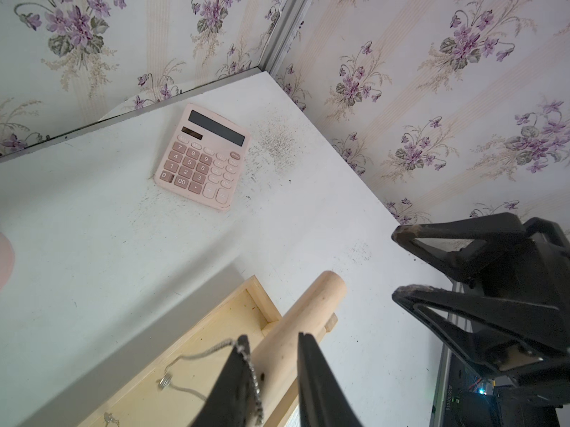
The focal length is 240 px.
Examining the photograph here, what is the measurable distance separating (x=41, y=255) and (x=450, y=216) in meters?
0.78

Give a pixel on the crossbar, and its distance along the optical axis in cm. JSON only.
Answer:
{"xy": [313, 302], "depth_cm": 12.3}

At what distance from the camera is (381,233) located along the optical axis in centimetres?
57.2

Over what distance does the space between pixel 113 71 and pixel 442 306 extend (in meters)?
0.47

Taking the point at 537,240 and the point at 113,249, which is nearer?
the point at 537,240

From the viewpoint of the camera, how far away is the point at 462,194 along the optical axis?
57.5 centimetres

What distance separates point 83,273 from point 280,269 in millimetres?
263

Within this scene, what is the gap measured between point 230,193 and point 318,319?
30.5 centimetres

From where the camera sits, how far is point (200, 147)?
39.0cm

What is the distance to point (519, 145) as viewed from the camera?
0.48 metres

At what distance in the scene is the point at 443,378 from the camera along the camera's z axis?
48.9 centimetres

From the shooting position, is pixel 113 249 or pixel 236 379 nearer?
pixel 236 379

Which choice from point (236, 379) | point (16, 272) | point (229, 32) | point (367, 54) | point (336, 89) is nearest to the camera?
point (236, 379)

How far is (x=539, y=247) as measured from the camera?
160 millimetres

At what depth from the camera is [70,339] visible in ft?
0.81

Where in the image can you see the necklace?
[252, 366]

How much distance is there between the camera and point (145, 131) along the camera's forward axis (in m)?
0.38

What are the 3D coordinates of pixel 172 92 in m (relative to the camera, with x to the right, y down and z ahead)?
(-0.218, -0.220, 0.454)

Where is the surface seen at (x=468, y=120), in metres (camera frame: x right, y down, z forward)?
(0.370, -0.177, 0.497)
